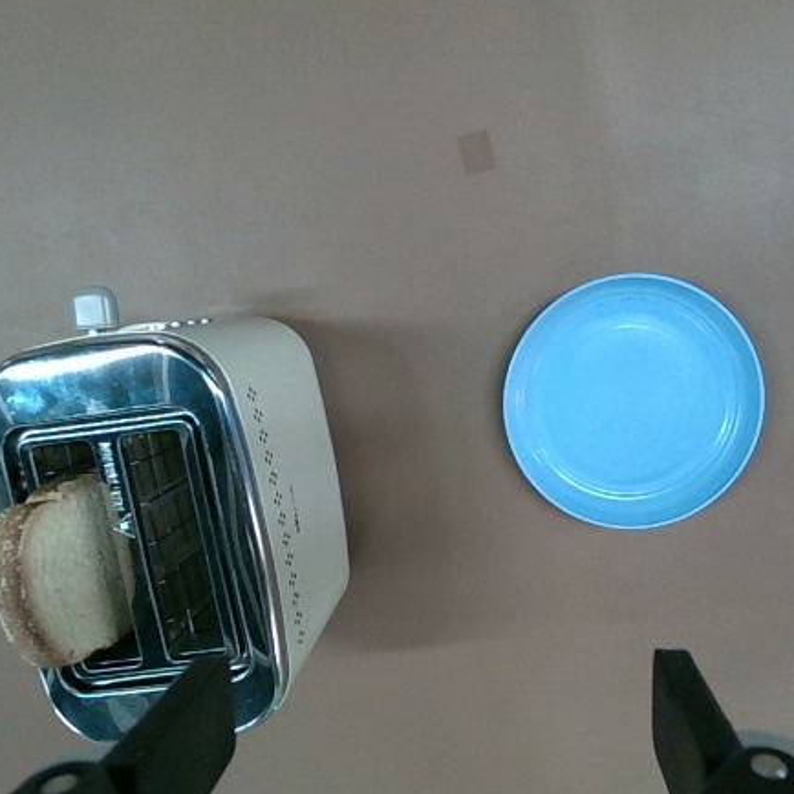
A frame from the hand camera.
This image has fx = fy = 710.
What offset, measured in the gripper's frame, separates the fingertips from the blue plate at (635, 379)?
0.121 m right, then 0.042 m up, then 0.396 m forward

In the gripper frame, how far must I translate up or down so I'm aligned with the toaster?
0.032 m up

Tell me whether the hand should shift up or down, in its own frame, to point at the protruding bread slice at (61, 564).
Down

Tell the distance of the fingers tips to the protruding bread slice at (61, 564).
Roughly 0.318 m

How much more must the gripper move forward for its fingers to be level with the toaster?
Roughly 0.230 m

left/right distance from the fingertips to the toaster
0.154 m left

